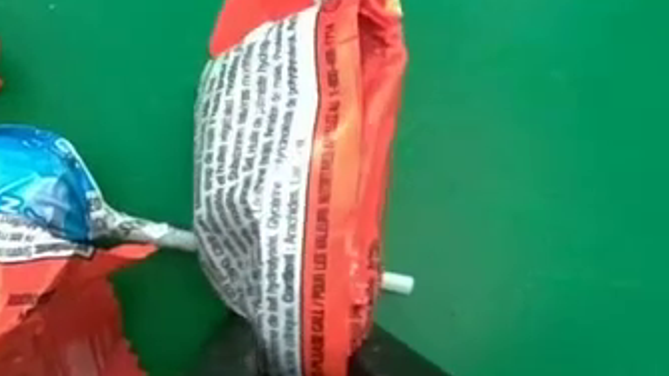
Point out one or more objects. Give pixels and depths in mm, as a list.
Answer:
- orange peanut-butter-cup wrapper (298,185): 85 mm

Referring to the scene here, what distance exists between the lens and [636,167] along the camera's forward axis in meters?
0.125

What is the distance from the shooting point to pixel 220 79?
0.315 ft

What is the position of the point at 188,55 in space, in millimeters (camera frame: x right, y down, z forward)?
(-26, -23, 114)

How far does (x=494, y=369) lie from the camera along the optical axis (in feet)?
0.372

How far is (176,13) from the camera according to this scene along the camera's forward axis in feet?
0.379

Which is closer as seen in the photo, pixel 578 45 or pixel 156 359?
pixel 156 359

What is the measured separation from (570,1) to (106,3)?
0.083 metres

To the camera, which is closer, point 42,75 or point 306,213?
point 306,213

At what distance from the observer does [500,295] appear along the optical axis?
11.6 cm

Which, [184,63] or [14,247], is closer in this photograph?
[14,247]

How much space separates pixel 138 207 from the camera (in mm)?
108

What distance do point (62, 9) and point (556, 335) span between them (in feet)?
0.337

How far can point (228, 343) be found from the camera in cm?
8.8

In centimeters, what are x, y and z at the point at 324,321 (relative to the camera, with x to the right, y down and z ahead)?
(-0.2, 1.7, 8.5)

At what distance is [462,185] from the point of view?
119mm

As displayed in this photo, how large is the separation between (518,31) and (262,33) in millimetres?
53

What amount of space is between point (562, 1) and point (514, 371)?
66mm
